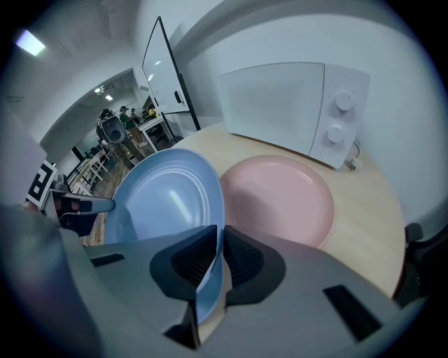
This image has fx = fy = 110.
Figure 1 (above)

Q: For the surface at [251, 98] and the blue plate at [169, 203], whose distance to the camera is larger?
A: the surface at [251, 98]
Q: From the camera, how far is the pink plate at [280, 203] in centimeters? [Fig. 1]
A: ~19.8 cm
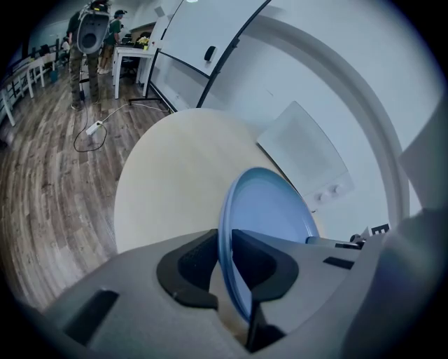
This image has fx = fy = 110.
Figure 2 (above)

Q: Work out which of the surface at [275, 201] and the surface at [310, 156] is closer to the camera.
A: the surface at [275, 201]
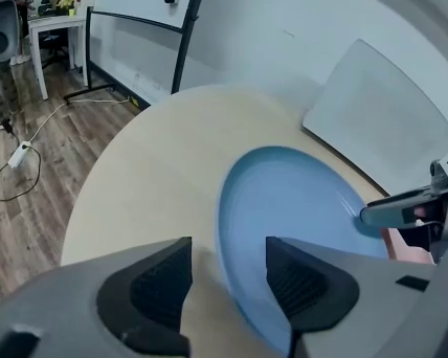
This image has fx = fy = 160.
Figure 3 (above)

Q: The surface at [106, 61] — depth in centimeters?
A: ~123.9 cm
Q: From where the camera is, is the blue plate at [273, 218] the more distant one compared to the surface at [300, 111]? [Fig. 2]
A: no
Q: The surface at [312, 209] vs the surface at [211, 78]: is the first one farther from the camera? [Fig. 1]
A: no
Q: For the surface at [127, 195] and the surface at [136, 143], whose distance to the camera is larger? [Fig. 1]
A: the surface at [136, 143]
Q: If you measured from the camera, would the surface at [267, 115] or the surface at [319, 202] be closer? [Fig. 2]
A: the surface at [319, 202]
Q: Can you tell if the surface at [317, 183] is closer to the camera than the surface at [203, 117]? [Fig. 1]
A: yes
